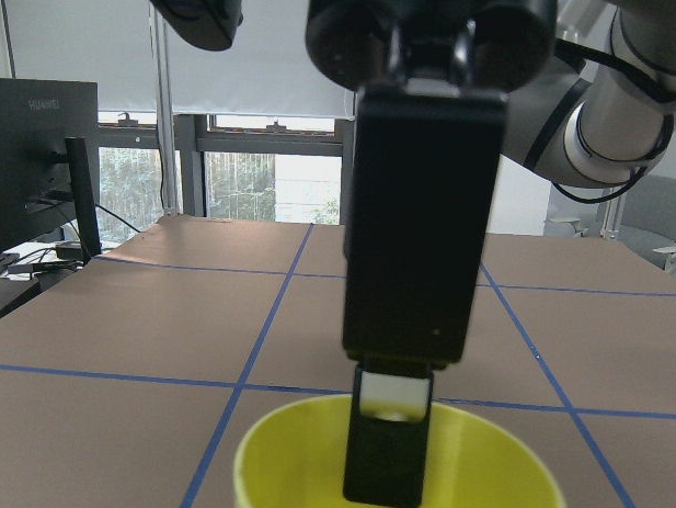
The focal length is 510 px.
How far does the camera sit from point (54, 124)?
1.073 meters

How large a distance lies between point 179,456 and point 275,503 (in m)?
0.408

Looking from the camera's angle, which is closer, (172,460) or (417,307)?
(417,307)

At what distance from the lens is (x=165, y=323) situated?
0.774 m

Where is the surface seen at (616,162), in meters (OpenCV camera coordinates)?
(0.235, -0.077, 0.431)

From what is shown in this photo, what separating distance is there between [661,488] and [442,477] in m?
0.465

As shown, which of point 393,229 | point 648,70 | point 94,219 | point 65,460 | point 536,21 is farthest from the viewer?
point 94,219

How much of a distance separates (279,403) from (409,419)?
1.588 feet

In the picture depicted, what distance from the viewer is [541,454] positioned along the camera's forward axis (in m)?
0.527

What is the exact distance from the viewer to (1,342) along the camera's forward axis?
27.28 inches

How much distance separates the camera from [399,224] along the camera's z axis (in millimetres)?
108

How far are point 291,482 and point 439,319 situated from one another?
6.8cm

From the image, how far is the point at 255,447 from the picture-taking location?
0.140 meters

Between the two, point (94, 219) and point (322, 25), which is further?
point (94, 219)

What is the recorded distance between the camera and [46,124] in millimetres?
1047

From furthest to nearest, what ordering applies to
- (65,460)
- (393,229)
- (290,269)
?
(290,269), (65,460), (393,229)

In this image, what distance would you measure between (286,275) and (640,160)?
0.674 metres

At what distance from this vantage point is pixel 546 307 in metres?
0.898

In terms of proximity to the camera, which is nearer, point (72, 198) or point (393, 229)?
point (393, 229)

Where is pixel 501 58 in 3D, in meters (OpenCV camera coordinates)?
(0.047, -0.056, 0.146)

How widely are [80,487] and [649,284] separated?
41.30 inches

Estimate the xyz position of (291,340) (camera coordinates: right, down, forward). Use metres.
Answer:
(-0.067, 0.126, 0.740)

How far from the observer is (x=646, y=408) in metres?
0.617
